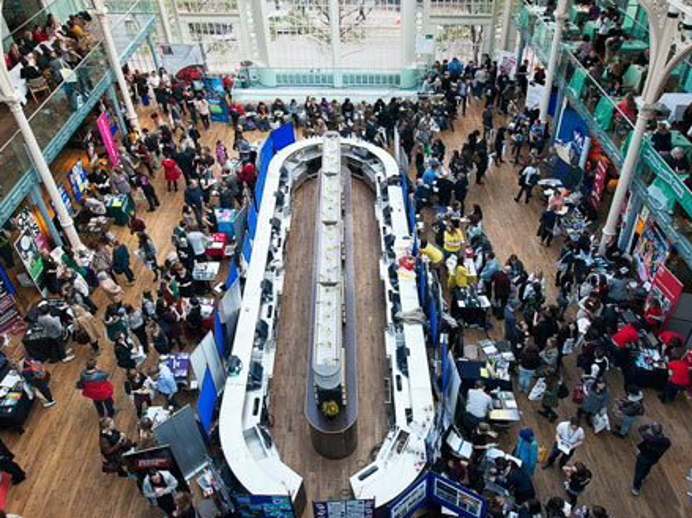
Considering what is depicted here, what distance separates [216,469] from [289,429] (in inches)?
75.3

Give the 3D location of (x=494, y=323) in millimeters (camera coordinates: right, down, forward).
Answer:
(3625, 1584, 14245)

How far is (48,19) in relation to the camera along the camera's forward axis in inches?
854

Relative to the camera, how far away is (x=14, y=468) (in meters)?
10.8

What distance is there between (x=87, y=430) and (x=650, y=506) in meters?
11.0

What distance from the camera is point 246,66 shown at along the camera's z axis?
89.3ft

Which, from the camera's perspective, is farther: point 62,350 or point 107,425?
point 62,350

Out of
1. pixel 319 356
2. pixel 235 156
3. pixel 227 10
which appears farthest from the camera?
pixel 227 10

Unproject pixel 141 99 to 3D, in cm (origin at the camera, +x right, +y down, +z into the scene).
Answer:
(-872, -677, 2502)

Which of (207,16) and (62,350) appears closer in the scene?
(62,350)

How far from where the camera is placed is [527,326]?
1320 centimetres

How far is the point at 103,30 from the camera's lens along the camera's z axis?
19862 millimetres

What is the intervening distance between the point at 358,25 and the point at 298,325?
17.5 meters

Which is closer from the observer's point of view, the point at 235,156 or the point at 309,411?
the point at 309,411

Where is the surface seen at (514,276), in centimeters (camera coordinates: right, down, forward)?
(409, 42, 1413)

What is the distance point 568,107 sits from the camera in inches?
749

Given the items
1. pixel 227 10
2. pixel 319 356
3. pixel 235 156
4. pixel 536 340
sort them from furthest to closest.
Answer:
pixel 227 10 → pixel 235 156 → pixel 536 340 → pixel 319 356

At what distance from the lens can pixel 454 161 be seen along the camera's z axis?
18452mm

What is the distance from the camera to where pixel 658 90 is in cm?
1285

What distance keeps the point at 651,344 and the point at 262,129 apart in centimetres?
1643

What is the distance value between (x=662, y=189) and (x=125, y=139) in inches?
703

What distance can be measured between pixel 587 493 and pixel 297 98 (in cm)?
2061

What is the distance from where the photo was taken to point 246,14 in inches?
1040
